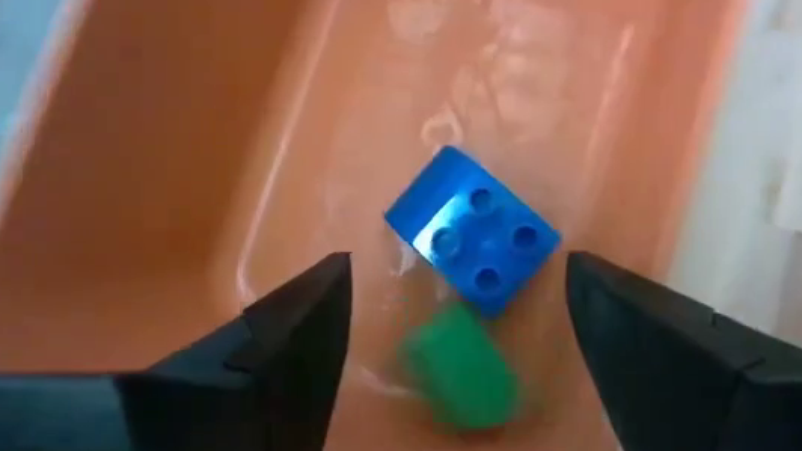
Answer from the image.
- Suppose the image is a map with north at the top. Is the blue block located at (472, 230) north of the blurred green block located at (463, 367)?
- Yes
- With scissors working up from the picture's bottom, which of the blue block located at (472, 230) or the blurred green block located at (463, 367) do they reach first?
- The blurred green block
